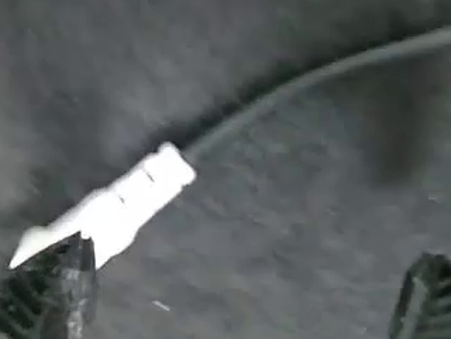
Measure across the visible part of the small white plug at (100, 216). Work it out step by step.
Physical size ≈ 1.5 cm
Opposite edges: (86, 194), (122, 250)
Size in the image = √((122 - 86)² + (250 - 194)²) = 67 px
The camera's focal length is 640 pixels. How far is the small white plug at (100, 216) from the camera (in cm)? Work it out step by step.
Distance from the camera = focal length · physical size / size in the image = 640 · 1.5 / 67 = 14.3 cm
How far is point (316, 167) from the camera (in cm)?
12.6
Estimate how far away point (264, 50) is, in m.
0.116
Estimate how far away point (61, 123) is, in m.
0.125
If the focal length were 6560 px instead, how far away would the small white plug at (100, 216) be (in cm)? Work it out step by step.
Distance from the camera = focal length · physical size / size in the image = 6560 · 1.5 / 67 = 146.9 cm
